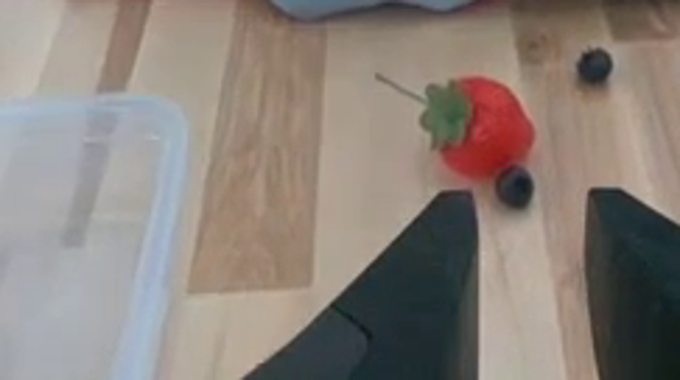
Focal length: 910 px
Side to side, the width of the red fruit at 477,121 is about 3.8cm.
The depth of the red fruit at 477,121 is 34.5cm.
